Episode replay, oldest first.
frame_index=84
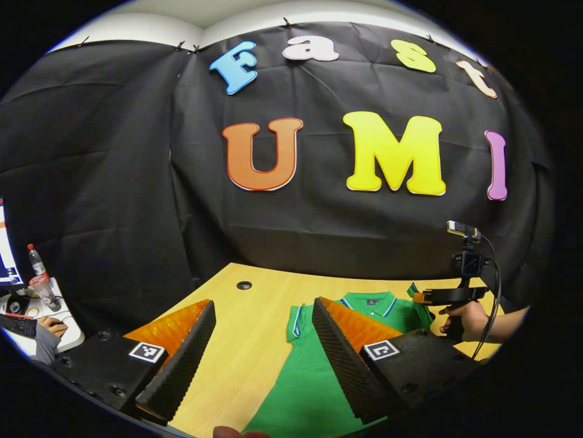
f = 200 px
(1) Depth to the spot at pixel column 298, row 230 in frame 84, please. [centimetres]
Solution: I'd estimate 66 centimeters.
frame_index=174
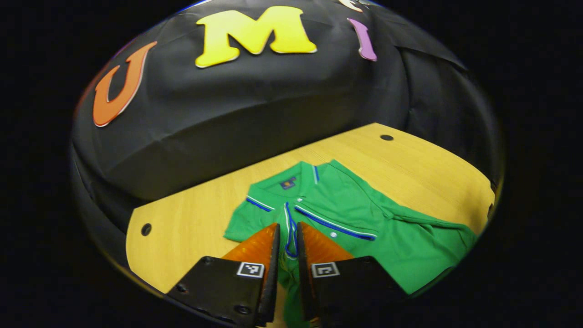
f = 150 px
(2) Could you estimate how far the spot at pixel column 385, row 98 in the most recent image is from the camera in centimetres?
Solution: It's about 50 centimeters away.
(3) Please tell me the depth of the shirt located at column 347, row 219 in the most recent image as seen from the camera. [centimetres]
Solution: Somewhere near 19 centimeters.
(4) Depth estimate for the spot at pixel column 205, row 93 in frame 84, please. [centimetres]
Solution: Around 62 centimeters.
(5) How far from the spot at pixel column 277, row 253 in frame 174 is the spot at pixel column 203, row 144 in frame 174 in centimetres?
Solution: ~33 centimeters
